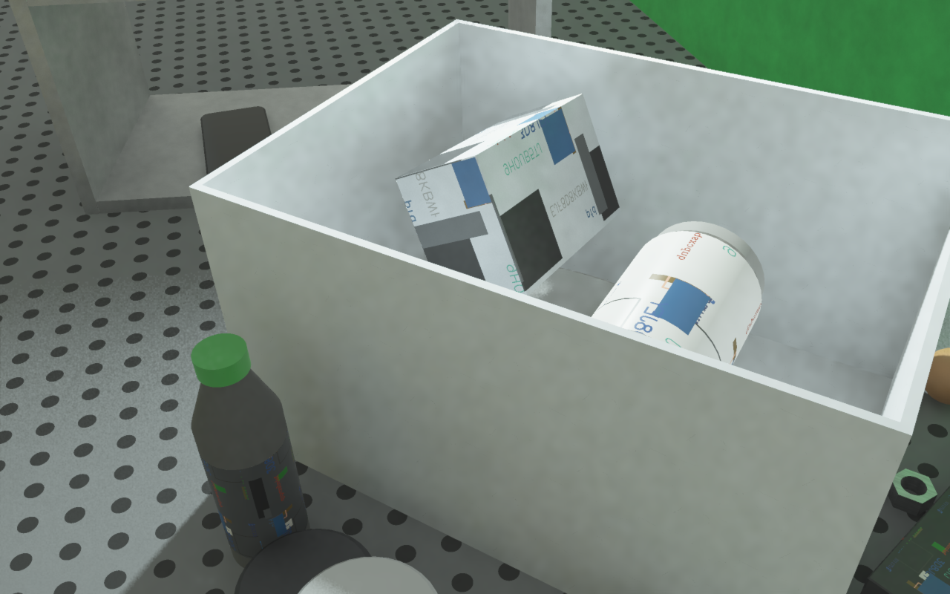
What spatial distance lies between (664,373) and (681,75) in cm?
31.2

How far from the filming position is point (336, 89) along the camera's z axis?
109.3 cm

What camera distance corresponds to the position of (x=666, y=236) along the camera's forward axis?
1.781 feet

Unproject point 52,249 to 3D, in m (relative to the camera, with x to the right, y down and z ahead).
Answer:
(-0.416, -0.046, 0.855)

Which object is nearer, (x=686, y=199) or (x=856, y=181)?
(x=856, y=181)

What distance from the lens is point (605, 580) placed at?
20.16 inches

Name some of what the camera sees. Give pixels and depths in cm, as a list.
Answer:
- bottle (245, 448): 48.9 cm
- nut (915, 485): 59.3 cm

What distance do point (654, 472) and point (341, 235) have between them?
205 millimetres

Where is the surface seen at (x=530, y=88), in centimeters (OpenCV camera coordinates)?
(4.5, -16.9, 70.6)

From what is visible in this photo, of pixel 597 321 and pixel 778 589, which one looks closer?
pixel 597 321

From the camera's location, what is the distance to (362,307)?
48.9 centimetres

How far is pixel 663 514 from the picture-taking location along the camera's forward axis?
0.453 metres

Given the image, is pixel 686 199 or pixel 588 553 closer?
pixel 588 553

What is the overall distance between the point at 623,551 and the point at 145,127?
2.603 ft

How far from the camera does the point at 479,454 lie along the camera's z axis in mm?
509

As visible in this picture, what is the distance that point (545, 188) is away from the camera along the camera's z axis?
0.584 m

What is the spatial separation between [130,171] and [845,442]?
809 millimetres

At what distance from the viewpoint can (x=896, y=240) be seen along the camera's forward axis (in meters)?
0.616
